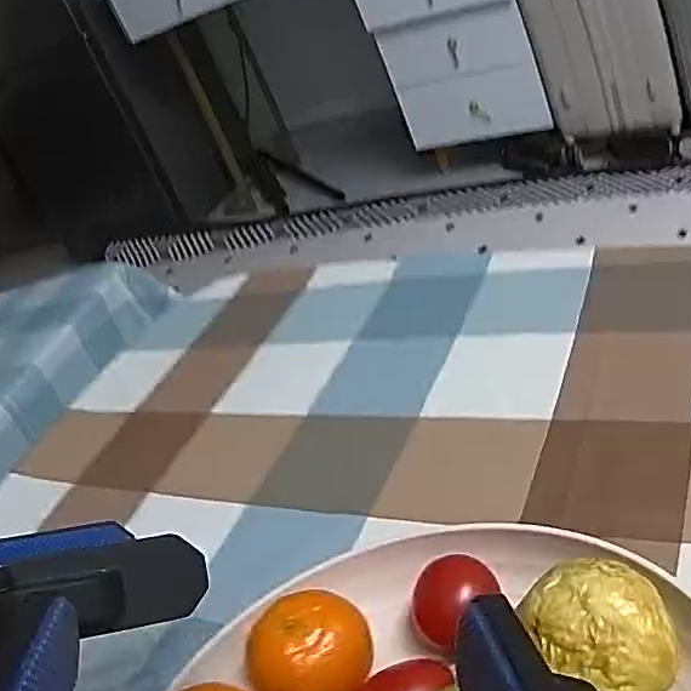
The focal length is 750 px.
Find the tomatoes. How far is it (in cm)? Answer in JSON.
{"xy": [445, 595], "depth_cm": 23.1}
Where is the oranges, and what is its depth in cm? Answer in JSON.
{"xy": [308, 652], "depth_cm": 22.7}
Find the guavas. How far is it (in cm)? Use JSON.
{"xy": [599, 632], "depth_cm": 17.7}
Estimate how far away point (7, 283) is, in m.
2.45
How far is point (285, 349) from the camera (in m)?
0.45
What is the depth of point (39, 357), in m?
0.86
